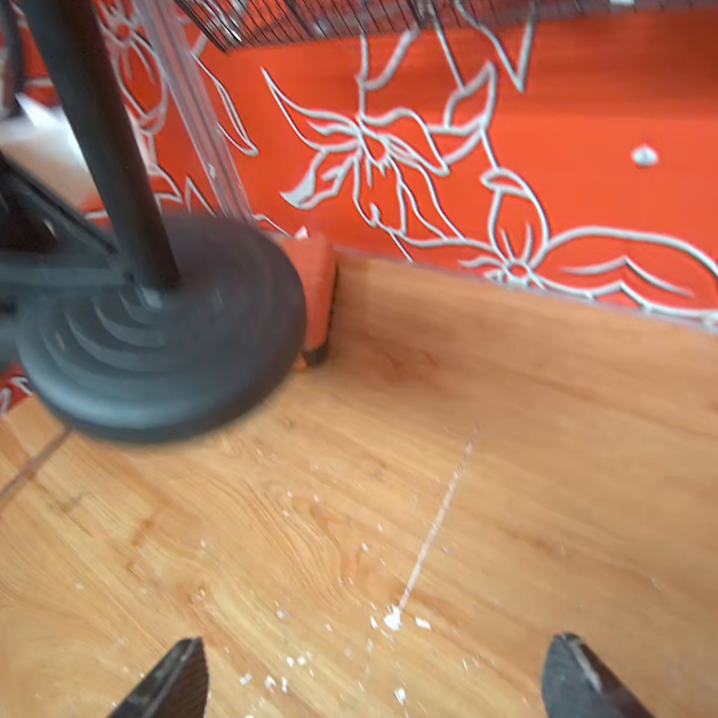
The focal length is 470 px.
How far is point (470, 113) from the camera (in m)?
0.50
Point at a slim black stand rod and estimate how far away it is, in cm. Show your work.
Location: (52, 17)
Edges: (77, 140), (129, 120)
Apparent size = sqrt((129 - 77)^2 + (140 - 120)^2) = 56 px
Real size ≈ 1.6 cm
Distance from the camera = focal length * real size / apparent size = 470 * 1.6 / 56 = 13.4 cm
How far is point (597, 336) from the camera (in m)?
0.48
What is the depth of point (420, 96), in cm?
51.8
